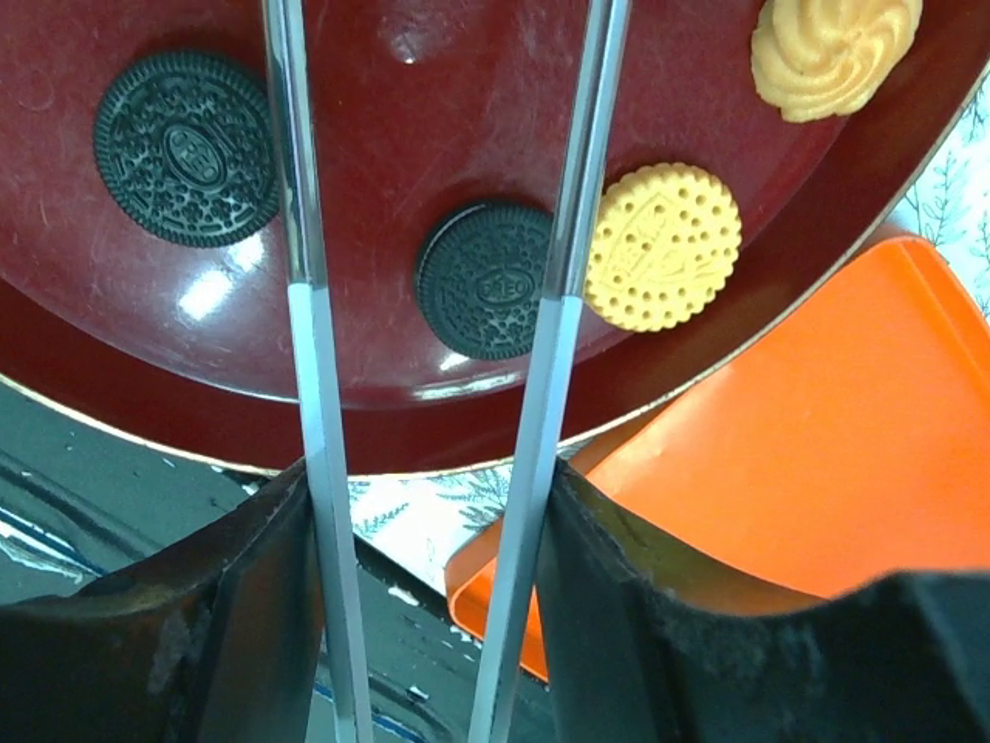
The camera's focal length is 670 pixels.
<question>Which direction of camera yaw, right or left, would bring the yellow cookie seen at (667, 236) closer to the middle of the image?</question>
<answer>right</answer>
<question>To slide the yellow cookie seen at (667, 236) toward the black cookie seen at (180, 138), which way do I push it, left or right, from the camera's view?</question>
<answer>left</answer>
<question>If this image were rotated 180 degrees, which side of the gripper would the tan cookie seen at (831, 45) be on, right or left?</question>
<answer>left</answer>
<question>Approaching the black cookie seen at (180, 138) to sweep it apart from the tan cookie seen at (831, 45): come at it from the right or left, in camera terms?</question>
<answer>right</answer>
